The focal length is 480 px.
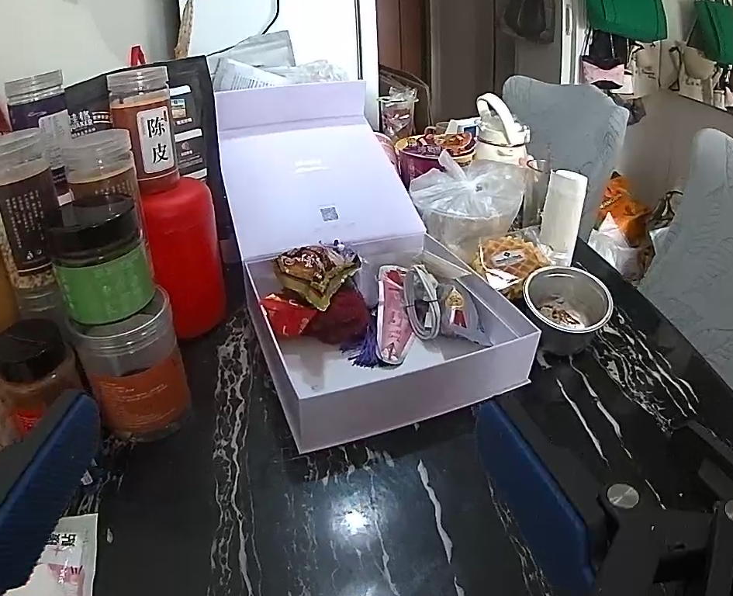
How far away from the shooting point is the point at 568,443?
1.196 feet

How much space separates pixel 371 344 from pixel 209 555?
245mm

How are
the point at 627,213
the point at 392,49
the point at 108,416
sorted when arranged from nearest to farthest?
the point at 108,416
the point at 627,213
the point at 392,49

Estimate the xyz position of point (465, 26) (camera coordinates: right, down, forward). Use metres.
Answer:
(0.822, -2.000, 3.135)

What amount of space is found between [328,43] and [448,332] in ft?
3.073

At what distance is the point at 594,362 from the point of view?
453 mm

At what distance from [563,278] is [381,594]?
0.367 m

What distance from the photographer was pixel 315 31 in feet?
3.484

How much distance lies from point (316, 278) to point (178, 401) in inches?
6.26

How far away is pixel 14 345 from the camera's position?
27.5 cm

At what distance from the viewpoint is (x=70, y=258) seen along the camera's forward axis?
0.267m

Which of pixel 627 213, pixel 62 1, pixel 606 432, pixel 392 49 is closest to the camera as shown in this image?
pixel 606 432

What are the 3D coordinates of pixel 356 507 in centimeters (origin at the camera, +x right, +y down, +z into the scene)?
(-0.3, 14.8, 31.5)

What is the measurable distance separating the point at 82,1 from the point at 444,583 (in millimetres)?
886

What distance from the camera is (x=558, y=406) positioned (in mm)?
404

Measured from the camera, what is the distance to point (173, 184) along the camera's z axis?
1.370 feet

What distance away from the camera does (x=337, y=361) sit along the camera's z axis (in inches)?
17.63

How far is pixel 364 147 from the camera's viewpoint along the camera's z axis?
623 millimetres

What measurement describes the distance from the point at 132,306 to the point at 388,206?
0.351 m

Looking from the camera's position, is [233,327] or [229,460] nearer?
[229,460]

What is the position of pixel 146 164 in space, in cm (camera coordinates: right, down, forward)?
(-19.8, -12.1, 38.8)

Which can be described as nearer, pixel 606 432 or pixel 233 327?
pixel 606 432
